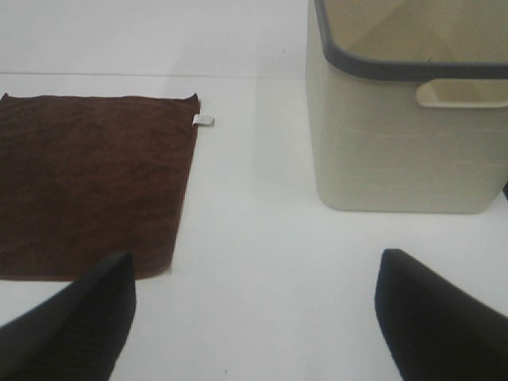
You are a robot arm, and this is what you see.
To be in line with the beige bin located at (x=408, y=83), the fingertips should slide 14.2 cm right.
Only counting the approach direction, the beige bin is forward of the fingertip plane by 25.6 cm.
